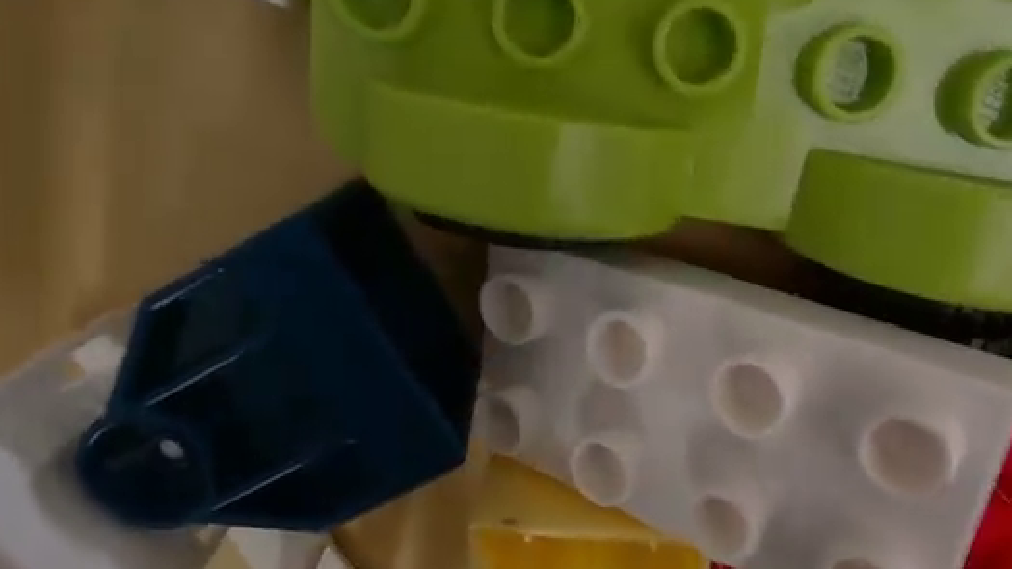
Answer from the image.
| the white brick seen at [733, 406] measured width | 0.031m |
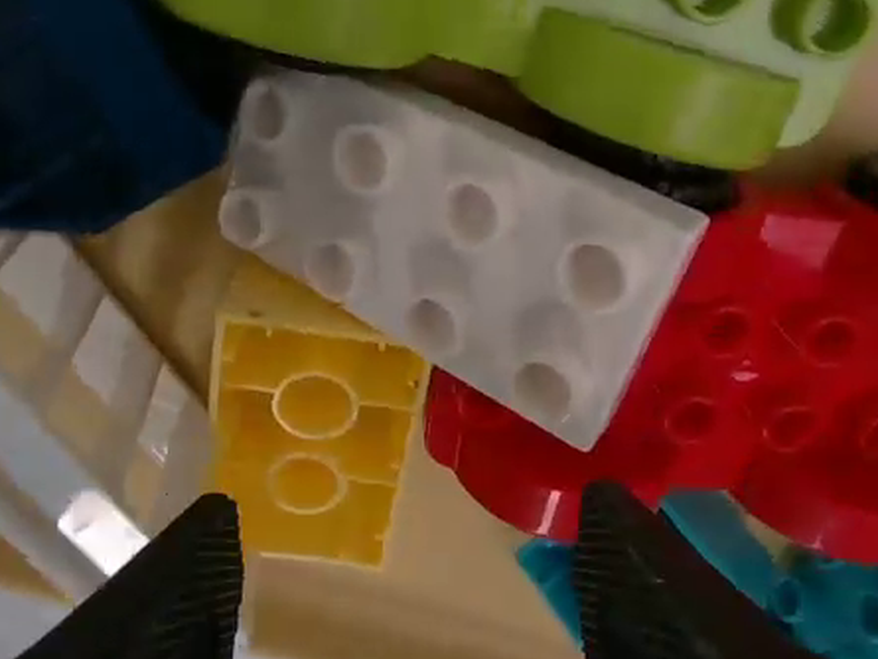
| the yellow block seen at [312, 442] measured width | 0.032m |
